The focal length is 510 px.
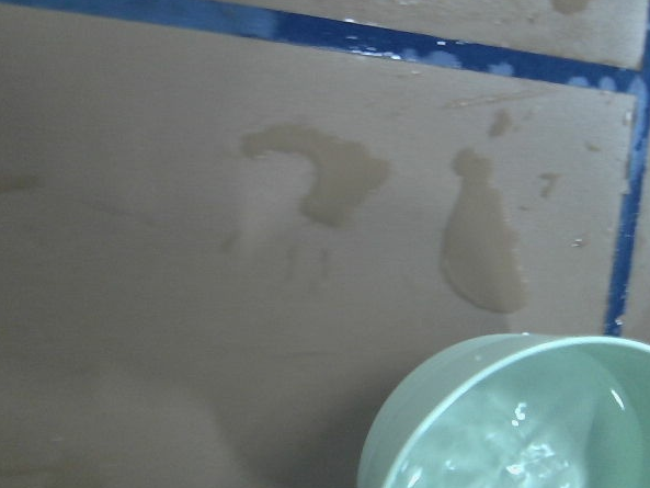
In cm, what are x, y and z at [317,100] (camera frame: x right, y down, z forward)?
(-0.3, -4.9, 17.4)

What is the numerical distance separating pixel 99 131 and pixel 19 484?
0.379ft

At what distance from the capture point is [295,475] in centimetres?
18.9

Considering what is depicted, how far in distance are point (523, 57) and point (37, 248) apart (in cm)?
18.3

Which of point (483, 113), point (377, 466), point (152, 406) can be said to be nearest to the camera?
point (377, 466)

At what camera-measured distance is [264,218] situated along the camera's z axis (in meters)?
0.17

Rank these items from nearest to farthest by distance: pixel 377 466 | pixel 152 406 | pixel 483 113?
pixel 377 466 < pixel 152 406 < pixel 483 113

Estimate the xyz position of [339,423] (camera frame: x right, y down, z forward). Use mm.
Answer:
(5, 68, 192)

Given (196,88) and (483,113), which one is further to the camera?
(483,113)

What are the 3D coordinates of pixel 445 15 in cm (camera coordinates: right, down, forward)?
(4.3, -8.2, 18.4)

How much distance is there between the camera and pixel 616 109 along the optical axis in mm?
210

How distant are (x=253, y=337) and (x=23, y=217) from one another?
0.08 meters

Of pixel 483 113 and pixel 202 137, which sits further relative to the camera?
pixel 483 113

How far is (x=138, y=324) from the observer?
0.547 ft

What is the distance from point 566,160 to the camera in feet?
0.68

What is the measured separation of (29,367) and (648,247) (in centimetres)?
24.7

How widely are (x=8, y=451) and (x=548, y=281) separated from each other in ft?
0.68

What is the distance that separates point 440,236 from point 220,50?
0.333 feet

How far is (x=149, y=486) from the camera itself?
0.572 feet

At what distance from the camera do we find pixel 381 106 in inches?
7.13

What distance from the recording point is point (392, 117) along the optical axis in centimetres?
18.3

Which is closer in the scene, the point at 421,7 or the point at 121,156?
the point at 121,156

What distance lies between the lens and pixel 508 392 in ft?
0.58
